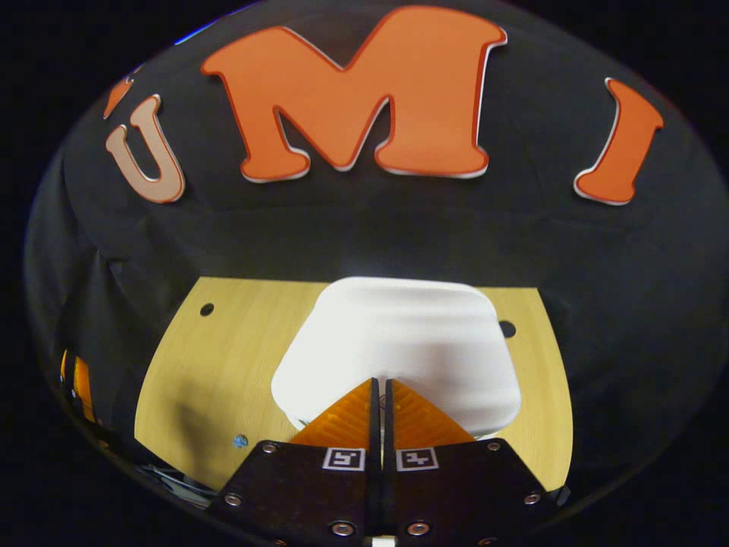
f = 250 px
The distance from the camera to pixel (547, 359) is 42 centimetres.
The distance from the camera to pixel (459, 310) is 25 centimetres.
The distance from the camera to the white lid at (395, 333) is 23 centimetres.
The distance from the camera to pixel (448, 108) is 20 centimetres.
The distance from the camera to the tabletop at (209, 379) is 46 centimetres.
The distance from the camera to pixel (420, 253) is 46 centimetres.
In camera coordinates, pixel (473, 445) has a depth of 6 centimetres.
Measured point to point, pixel (307, 280) and the white lid at (395, 333) are 45 centimetres apart.
